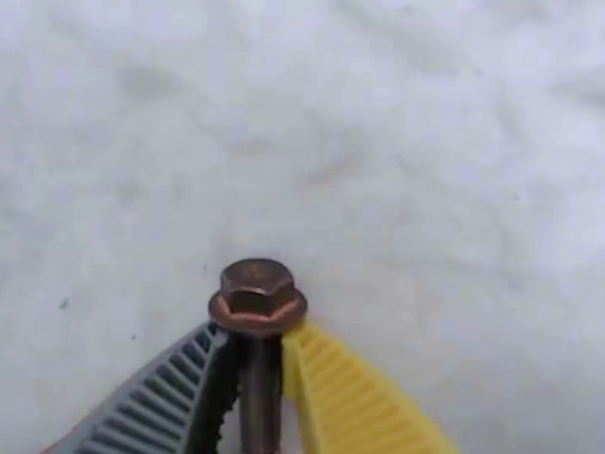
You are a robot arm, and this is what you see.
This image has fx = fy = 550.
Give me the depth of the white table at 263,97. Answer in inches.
4.2 inches
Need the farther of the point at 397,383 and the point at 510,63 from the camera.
The point at 397,383
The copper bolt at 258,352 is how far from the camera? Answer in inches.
4.4 inches
